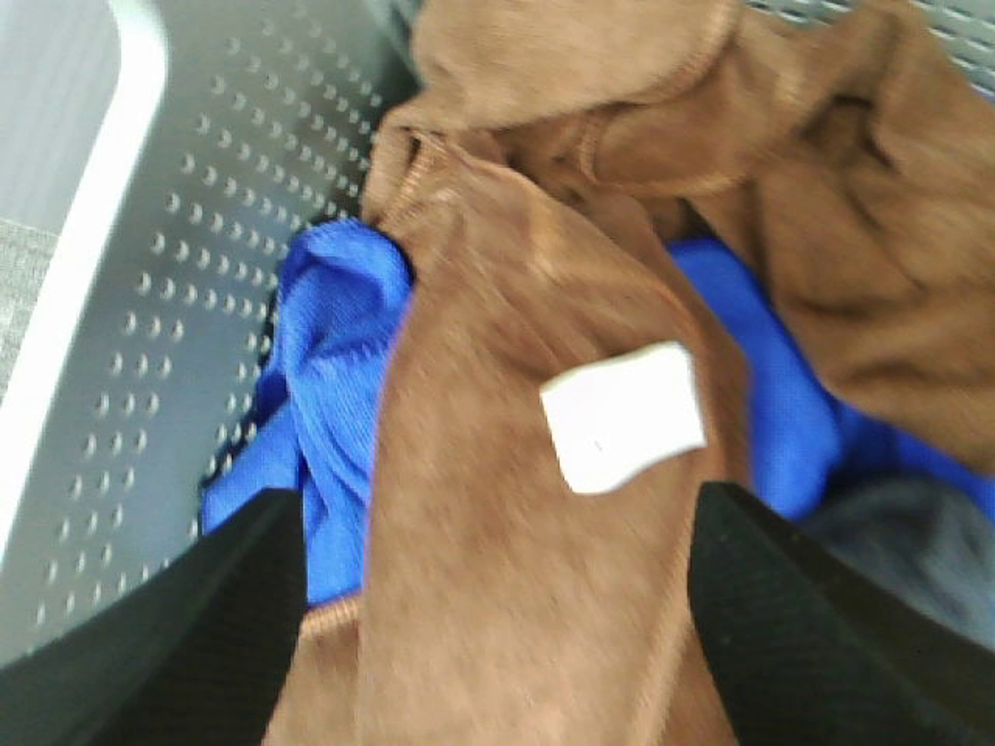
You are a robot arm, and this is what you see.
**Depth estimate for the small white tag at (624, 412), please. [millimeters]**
Its depth is about 172 mm.

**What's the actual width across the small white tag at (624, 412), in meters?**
Roughly 0.035 m.

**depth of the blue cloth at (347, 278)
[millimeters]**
Depth: 250 mm.

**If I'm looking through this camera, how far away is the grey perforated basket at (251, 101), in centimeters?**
Roughly 20.2 cm.

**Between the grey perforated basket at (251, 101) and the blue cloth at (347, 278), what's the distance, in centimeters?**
About 6.6 cm apart.

